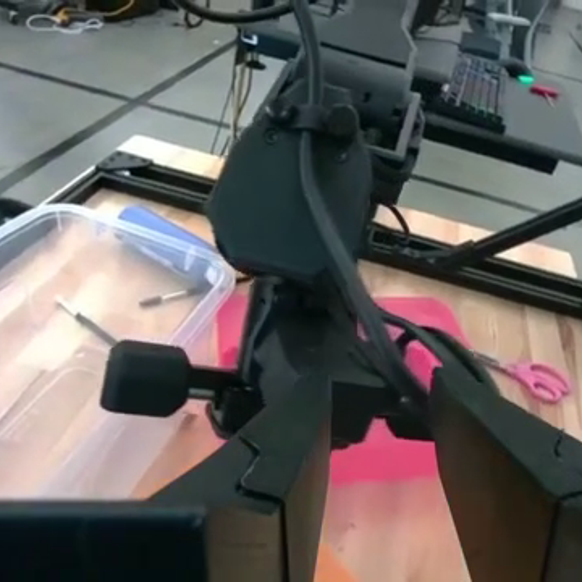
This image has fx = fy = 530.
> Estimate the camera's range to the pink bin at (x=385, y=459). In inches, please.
19.1
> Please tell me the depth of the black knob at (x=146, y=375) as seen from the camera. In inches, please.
9.7
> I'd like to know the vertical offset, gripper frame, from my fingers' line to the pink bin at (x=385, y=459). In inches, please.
10.0 down
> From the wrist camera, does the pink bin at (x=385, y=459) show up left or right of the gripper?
right
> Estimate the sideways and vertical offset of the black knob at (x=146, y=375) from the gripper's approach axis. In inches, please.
3.9 left, 2.5 down
